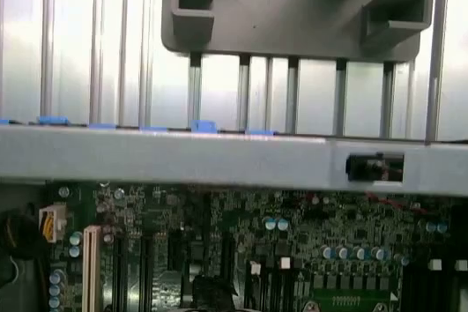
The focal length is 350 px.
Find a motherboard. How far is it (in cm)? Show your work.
Pixel: (324, 256)
Edge pixels: (50, 259), (404, 267)
Size in pixels = √((404 − 50)² + (267 − 259)²) = 354 px
True size ≈ 27.3 cm
Distance from the camera = focal length × true size / size in pixels = 350 × 27.3 / 354 = 27.0 cm
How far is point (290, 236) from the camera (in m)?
0.27
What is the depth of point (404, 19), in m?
0.25
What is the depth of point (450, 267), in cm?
25.9
